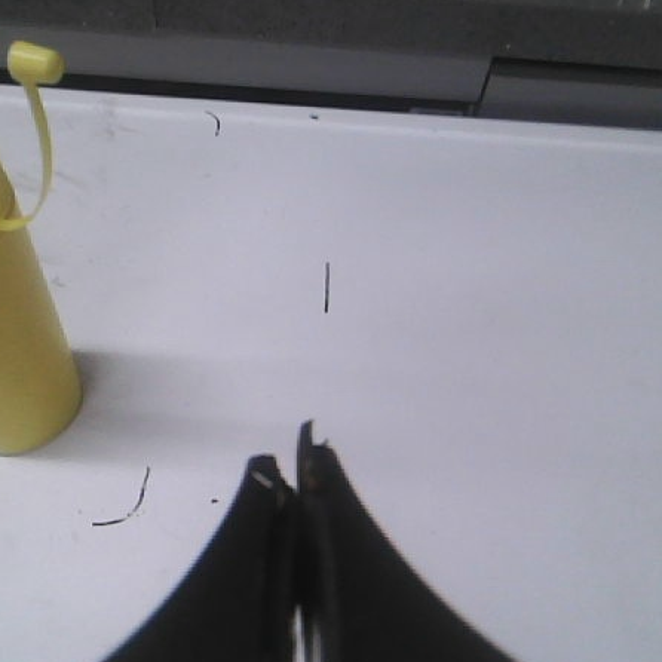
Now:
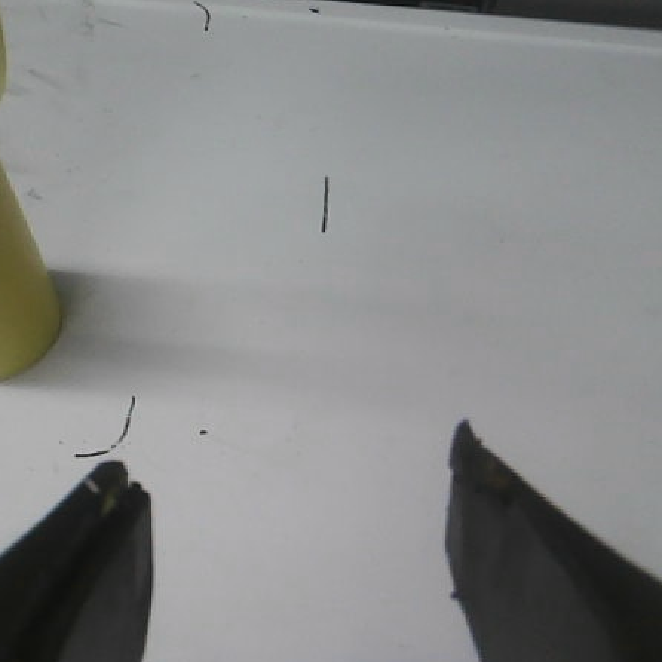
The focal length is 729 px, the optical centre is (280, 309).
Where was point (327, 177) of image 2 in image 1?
[328, 262]
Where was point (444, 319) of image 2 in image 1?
[438, 394]
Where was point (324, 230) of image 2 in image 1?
[326, 310]
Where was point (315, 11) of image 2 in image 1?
[315, 117]
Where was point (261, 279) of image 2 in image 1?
[267, 358]
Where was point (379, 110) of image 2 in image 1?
[374, 203]
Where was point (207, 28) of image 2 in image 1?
[217, 134]
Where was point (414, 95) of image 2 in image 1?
[406, 190]
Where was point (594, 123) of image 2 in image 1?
[573, 213]
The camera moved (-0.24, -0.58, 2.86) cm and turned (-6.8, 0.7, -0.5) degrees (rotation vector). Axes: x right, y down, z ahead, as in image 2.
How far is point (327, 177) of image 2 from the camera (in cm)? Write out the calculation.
In image 1: (328, 262)
Lens distortion: small
With the camera's turn undone = (328, 262) rotated by (6.8, -0.7, 0.5) degrees = (320, 174)
Disparity in x = 320 - 327 = -7 px, too small to triangulate
Depth by eye: about 40.9 cm
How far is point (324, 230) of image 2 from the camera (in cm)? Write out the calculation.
In image 1: (326, 310)
Lens distortion: small
With the camera's turn undone = (326, 310) rotated by (6.8, -0.7, 0.5) degrees = (318, 223)
Disparity in y = 223 - 230 = -7 px, too small to triangulate
Depth by eye: about 39.4 cm
